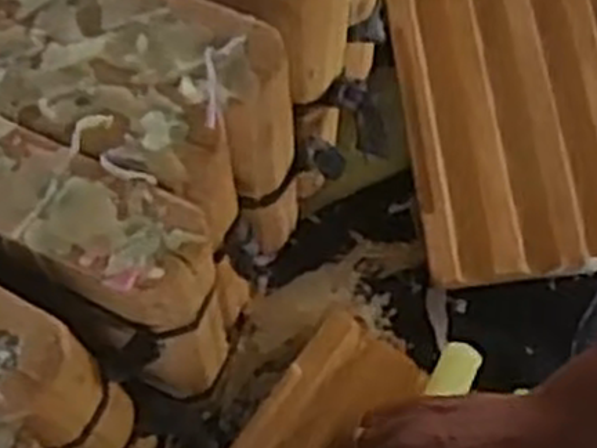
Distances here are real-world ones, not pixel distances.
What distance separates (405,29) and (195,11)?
24.0 cm

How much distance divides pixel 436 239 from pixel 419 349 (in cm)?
6.5

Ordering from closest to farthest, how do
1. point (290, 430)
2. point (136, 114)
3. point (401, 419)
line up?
point (136, 114) → point (401, 419) → point (290, 430)

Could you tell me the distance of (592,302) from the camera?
644 millimetres

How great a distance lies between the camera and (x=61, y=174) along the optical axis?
17.38 inches

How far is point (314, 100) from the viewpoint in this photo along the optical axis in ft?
1.87

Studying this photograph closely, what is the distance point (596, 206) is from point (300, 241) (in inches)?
6.99

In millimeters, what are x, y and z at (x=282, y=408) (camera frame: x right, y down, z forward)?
(-9, 102, 596)

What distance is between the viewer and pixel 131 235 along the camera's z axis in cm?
43.1

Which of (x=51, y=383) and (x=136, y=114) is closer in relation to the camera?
(x=51, y=383)

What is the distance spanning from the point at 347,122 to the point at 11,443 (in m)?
0.26

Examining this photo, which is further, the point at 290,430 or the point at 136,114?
the point at 290,430

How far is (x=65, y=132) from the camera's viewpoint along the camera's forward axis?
1.484ft

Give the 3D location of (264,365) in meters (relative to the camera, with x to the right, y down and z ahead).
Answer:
(-0.020, 0.082, 0.624)

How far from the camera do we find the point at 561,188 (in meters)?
0.64

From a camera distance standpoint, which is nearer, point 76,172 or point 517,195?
point 76,172

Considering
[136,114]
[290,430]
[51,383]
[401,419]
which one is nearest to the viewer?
[51,383]

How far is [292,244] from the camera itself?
2.172 ft

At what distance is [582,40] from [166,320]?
0.36m

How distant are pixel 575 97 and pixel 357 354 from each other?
0.682 ft

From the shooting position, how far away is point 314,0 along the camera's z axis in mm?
492

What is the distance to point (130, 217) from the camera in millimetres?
433

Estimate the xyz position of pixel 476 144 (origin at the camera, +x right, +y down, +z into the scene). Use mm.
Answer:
(107, -48, 649)
